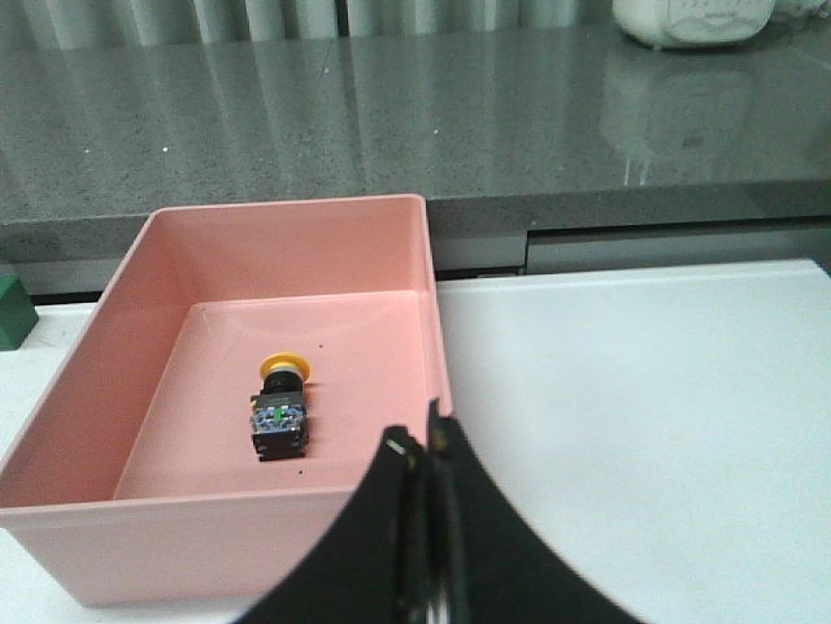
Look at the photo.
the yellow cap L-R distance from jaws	10.5 centimetres left
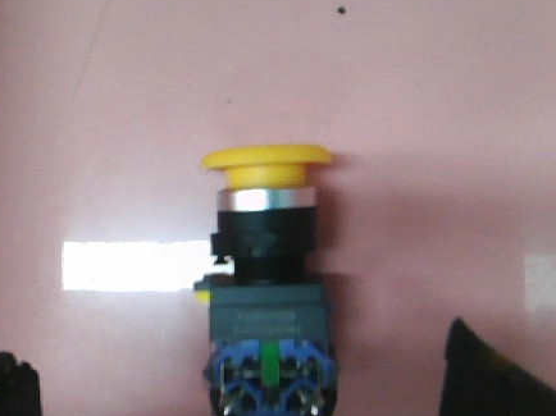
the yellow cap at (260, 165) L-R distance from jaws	0.6 centimetres right
